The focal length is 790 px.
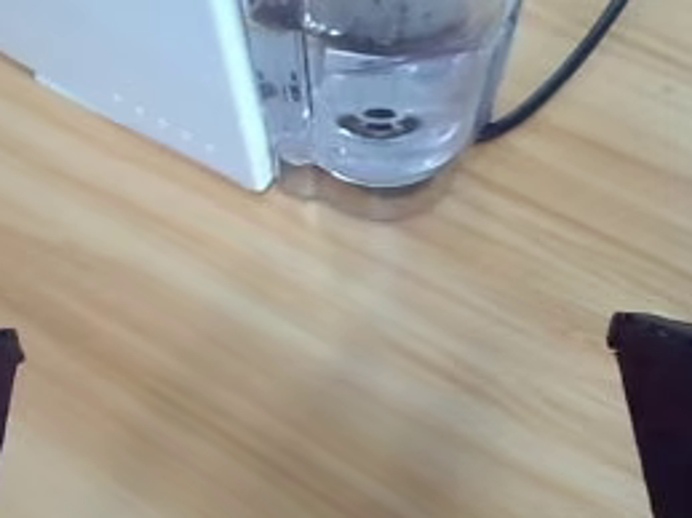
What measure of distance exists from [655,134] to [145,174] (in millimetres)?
216

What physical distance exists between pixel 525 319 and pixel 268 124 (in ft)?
0.40

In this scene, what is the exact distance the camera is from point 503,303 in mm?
315

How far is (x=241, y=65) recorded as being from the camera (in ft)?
0.89

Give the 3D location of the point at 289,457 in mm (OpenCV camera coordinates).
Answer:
(-21, 74, 287)

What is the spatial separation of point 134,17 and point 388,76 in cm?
8.9

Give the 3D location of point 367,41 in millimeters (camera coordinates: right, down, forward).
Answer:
(6, -63, 243)

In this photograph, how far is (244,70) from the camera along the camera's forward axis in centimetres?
27.3

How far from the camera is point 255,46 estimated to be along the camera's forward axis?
0.874ft

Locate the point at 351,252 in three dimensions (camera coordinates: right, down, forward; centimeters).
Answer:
(0.2, -0.2, 32.7)

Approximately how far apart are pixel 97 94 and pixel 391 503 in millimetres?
211

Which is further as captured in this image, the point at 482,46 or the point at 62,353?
the point at 62,353

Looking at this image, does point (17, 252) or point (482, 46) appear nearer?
point (482, 46)

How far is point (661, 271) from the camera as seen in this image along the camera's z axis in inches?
12.57

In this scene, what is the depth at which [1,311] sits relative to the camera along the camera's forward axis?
31.8 cm

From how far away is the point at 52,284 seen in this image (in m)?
0.32

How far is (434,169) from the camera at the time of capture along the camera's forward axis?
31.5cm

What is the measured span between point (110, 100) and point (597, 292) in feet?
0.70

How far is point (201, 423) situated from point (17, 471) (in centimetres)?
7.2

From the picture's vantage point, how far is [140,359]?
30.7cm
